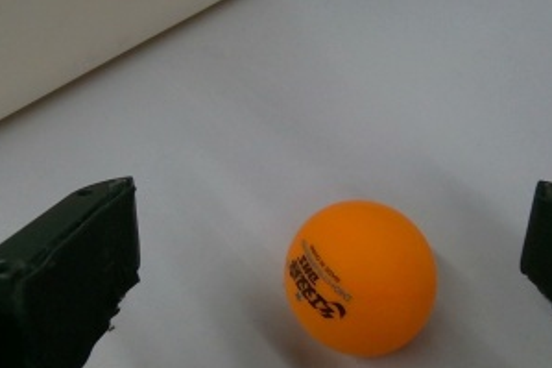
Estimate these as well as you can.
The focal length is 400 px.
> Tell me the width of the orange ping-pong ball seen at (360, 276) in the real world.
4 centimetres
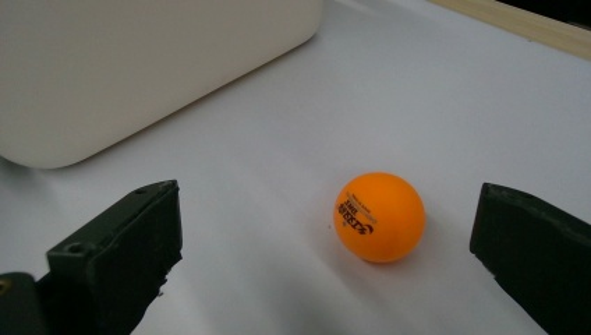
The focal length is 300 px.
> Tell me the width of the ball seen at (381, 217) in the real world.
4 centimetres
